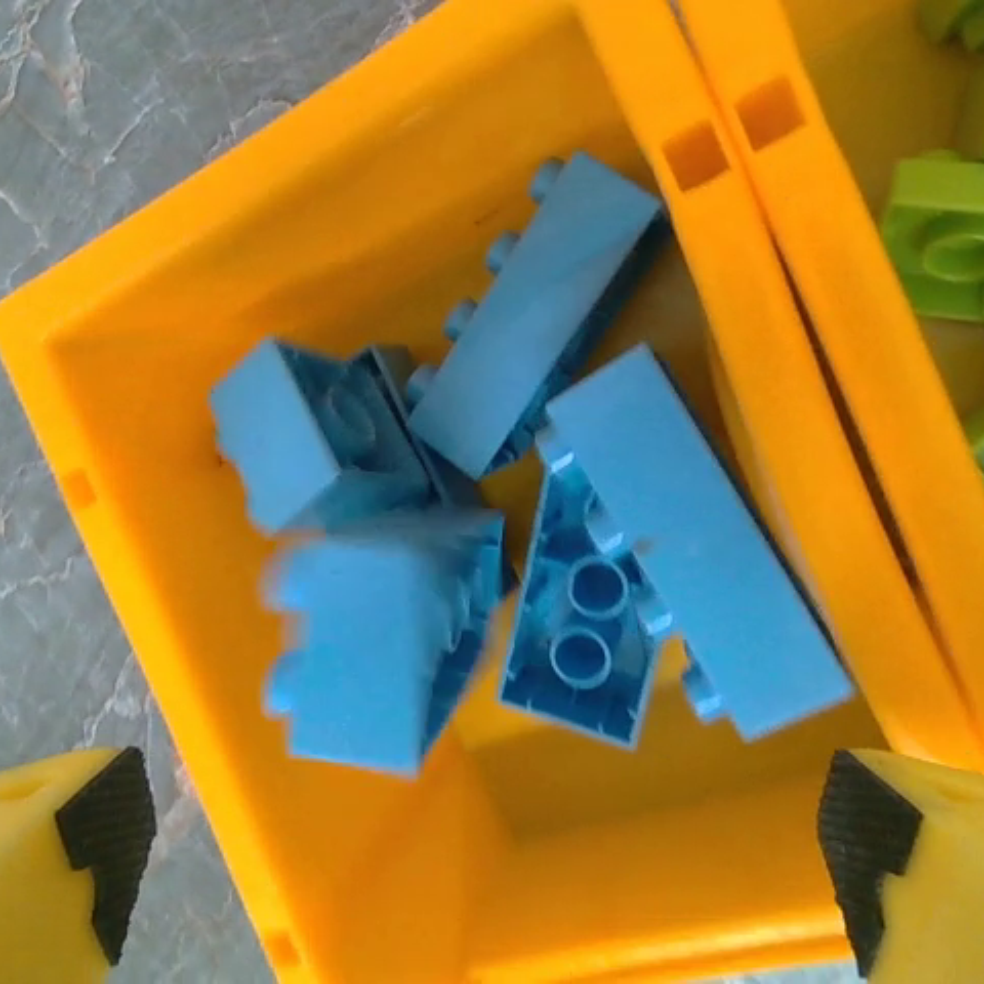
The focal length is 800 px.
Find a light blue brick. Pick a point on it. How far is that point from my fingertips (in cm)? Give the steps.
Where the fingertips would meet: at (485, 786), depth ≈ 9.3 cm
Light blue brick: at (566, 275), depth ≈ 15.0 cm
Forward = object depth − fingertip depth = 15.0 − 9.3 = 5.7 cm
Right of the fingertips ≈ 1.5 cm
Down from the fingertips ≈ -7.4 cm
Total distance = √(forward² + right² + down²) = √(5.7² + 1.5² + (-7.4)²) = 9.5 cm
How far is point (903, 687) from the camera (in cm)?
10.1
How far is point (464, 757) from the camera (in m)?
0.20
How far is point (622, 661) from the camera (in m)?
0.17
